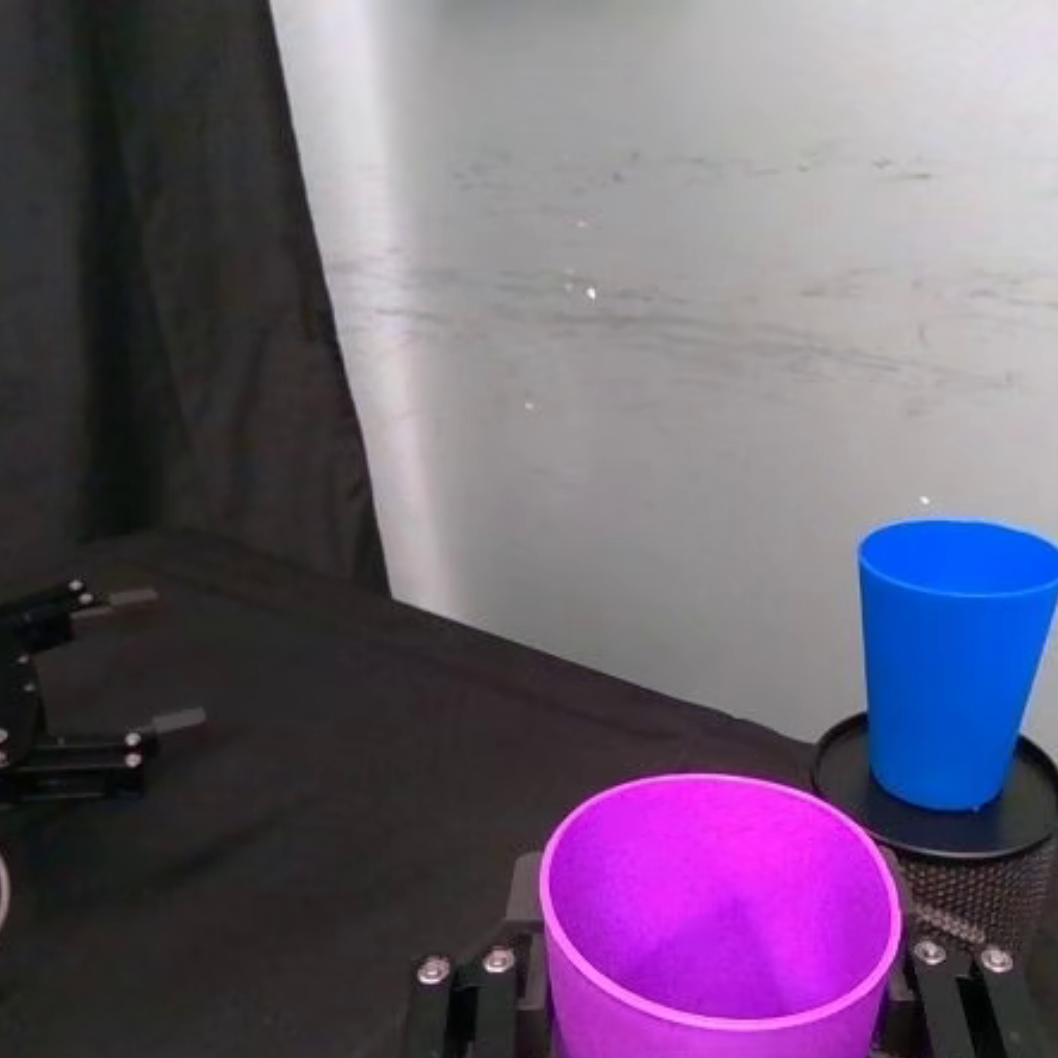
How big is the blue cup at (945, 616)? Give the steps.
Real size ≈ 9.5 cm
Opposite edges: (894, 793), (974, 521)
Size in the image = √((974 − 894)² + (793 − 521)²) = 284 px
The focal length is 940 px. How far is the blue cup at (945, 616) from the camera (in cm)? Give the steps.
Depth = focal length × real size / size in the image = 940 × 9.5 / 284 = 31.4 cm
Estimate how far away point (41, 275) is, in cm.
75.2
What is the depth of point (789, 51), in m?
0.675
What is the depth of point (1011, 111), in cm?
60.8
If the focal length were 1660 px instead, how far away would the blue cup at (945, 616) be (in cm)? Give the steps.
Depth = focal length × real size / size in the image = 1660 × 9.5 / 284 = 55.5 cm
